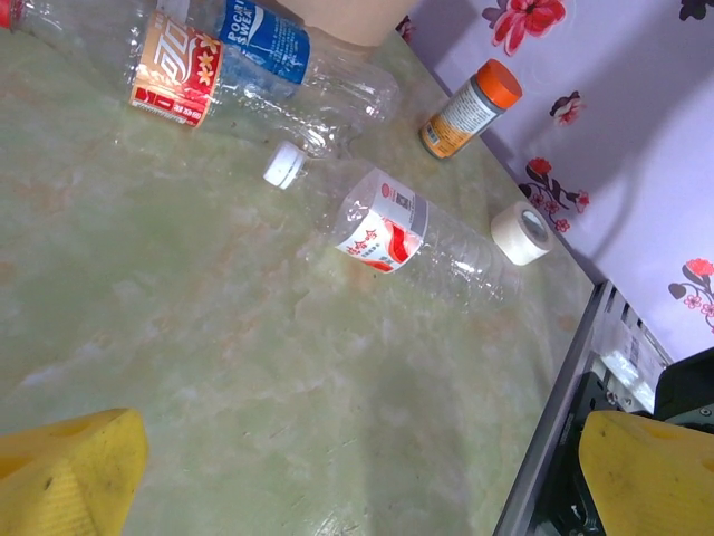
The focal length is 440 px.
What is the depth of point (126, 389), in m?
0.221
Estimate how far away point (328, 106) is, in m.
0.343
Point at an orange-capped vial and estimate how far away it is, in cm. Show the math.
Location: (492, 89)
Opposite edges: (453, 95), (485, 128)
Span in pixels = √((485 − 453)² + (128 − 95)²) = 46 px
True span ≈ 4.9 cm
Distance = focal length × true span ÷ span in pixels = 440 × 4.9 ÷ 46 = 46.9 cm
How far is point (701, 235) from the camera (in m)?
0.559
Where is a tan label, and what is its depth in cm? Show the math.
Location: (180, 67)
Opposite edges: (164, 117), (190, 27)
Span in pixels = √((190 − 164)² + (117 − 27)²) = 94 px
True span ≈ 5.9 cm
Distance = focal length × true span ÷ span in pixels = 440 × 5.9 ÷ 94 = 27.6 cm
